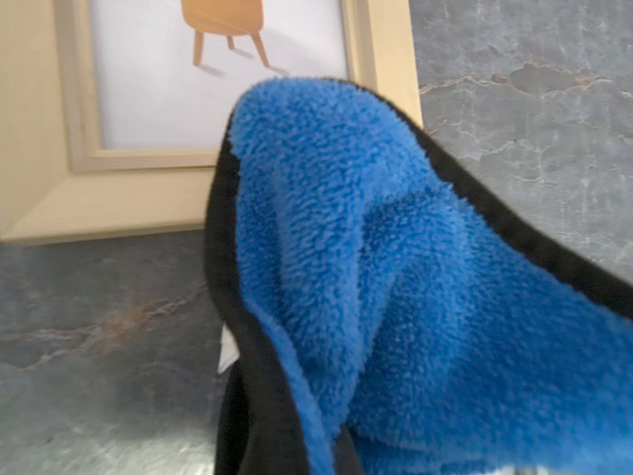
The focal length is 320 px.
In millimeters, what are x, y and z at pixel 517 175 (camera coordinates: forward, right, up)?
(181, 106, 31)

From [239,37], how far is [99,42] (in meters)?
0.047

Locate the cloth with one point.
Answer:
(421,302)

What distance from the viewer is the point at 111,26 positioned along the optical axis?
9.9cm

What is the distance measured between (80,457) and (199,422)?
39 mm

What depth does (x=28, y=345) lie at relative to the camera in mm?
96

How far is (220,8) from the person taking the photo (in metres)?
0.113

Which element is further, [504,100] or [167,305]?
[504,100]

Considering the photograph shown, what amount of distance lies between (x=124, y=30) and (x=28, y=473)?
0.140 metres

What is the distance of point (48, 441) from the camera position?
97 millimetres

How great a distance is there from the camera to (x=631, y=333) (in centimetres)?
7.1

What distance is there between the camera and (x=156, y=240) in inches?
4.41

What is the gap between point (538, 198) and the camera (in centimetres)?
18.6

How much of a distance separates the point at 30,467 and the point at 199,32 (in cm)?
14.9

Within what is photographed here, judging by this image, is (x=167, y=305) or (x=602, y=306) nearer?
(x=602, y=306)

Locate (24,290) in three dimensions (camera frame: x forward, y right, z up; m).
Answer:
(0.096, -0.097, -0.016)

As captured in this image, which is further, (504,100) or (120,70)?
(504,100)

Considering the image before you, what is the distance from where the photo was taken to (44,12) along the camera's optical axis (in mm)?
85
